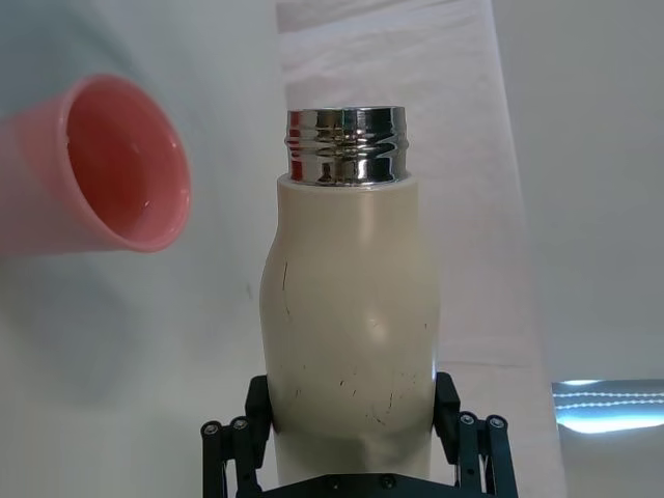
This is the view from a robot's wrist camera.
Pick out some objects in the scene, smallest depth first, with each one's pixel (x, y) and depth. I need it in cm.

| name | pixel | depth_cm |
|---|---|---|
| pink cup | [98, 165] | 18.7 |
| white cloth | [113, 365] | 23.6 |
| white cloth | [438, 60] | 59.6 |

